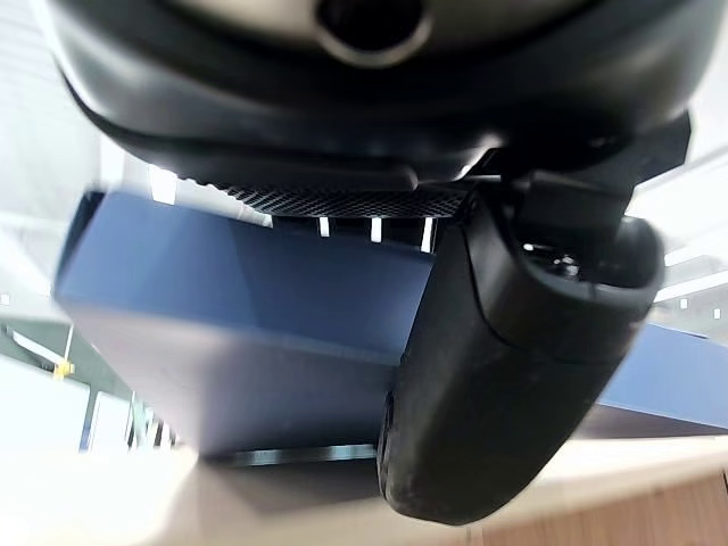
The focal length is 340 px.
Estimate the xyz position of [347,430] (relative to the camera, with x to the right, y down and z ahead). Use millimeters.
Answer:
(-16, 67, 160)

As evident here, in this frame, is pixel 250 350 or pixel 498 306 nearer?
pixel 498 306

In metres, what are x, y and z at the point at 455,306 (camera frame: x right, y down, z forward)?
(0.014, 0.004, 0.066)

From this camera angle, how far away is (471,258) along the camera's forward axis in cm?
6.1

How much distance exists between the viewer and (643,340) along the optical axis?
15.1 cm

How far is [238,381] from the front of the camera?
0.13 m

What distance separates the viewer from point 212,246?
98 mm

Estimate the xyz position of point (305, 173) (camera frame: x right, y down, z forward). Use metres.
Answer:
(-0.013, -0.020, 0.061)

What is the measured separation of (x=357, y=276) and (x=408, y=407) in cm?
4.2

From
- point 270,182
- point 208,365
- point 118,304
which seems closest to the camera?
point 270,182

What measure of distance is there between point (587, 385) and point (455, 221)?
0.04 meters

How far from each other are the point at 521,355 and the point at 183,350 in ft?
0.33

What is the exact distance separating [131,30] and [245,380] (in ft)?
0.36

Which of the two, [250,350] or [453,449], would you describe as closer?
[453,449]

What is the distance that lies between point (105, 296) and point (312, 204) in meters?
0.06

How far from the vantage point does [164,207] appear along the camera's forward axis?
0.320 feet

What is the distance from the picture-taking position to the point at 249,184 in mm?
67

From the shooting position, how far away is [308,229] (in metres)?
0.10

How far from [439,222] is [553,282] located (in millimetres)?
49

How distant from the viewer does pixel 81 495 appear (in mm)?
164

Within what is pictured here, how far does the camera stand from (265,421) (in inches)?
6.29

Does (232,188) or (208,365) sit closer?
(232,188)

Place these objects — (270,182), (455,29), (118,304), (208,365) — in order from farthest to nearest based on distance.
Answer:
(208,365), (118,304), (270,182), (455,29)
